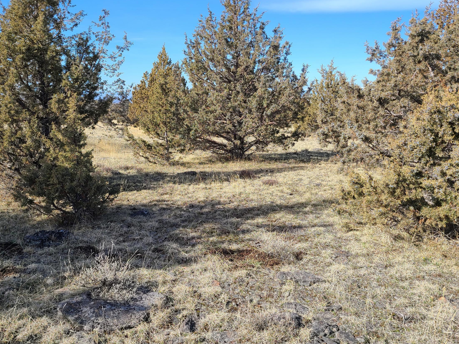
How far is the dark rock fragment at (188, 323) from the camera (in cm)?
326.3
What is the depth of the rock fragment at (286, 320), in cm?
336.4
